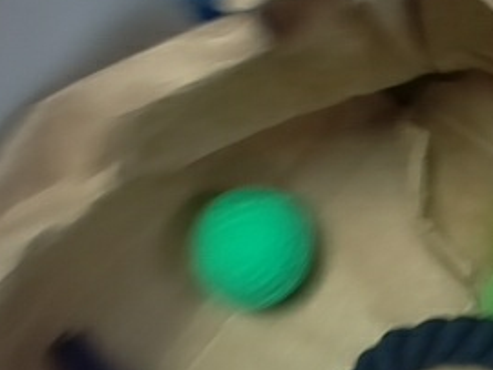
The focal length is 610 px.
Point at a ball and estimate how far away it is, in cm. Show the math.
Position in the image: (252, 246)
Endpoints: (253, 188), (253, 310)
Apparent span = 310 − 188 = 122 px
Physical span ≈ 4.0 cm
Distance = focal length × physical span / apparent span = 610 × 4.0 / 122 = 20.0 cm
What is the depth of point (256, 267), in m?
0.192
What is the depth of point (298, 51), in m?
0.156
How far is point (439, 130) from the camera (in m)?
0.216
